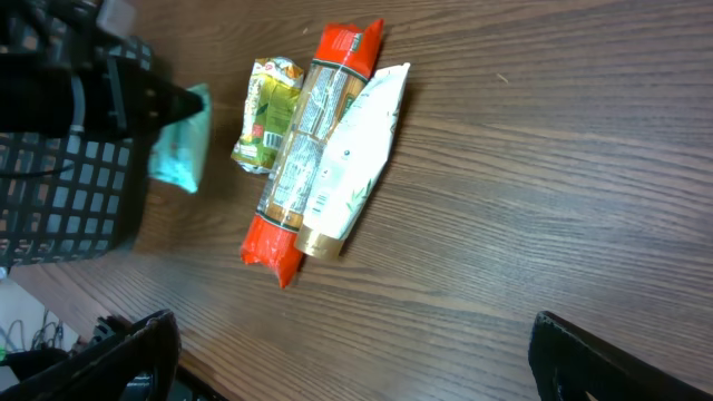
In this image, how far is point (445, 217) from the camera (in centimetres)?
34.8

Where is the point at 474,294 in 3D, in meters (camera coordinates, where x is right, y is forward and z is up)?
(0.109, 0.324, -0.086)

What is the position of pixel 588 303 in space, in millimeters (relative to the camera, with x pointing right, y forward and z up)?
(186, 282, -83)

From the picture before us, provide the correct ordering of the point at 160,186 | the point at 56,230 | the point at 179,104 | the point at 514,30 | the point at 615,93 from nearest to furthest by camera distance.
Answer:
1. the point at 615,93
2. the point at 514,30
3. the point at 179,104
4. the point at 56,230
5. the point at 160,186

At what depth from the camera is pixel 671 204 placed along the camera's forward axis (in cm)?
26.9

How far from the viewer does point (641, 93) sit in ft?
0.952

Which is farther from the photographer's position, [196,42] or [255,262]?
[196,42]

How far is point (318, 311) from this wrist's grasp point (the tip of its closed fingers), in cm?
31.6

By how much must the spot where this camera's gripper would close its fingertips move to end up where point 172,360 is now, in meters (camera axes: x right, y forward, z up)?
(-0.046, -0.003, -0.007)

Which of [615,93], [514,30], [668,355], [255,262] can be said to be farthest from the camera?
[255,262]

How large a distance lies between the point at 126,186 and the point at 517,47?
562 millimetres

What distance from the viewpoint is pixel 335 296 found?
38.9 cm

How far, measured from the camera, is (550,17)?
0.334 metres

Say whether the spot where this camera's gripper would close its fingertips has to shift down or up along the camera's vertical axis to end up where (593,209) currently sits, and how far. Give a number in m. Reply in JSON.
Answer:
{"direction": "up", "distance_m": 0.026}

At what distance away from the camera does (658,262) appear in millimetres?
266

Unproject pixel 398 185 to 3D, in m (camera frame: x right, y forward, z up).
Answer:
(0.047, 0.377, 0.014)

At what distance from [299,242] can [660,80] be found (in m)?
0.342

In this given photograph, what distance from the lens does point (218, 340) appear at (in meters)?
0.457

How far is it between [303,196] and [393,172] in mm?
100

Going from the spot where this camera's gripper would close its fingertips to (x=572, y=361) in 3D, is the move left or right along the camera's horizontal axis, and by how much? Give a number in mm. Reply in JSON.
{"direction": "right", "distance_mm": 47}

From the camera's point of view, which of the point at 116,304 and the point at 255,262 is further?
the point at 116,304

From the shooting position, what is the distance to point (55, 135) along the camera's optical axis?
307mm

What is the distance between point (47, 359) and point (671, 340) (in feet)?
1.873

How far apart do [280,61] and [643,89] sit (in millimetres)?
364

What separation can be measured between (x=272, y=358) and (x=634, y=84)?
44.3 cm

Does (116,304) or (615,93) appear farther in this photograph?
(116,304)

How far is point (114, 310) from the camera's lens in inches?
22.64
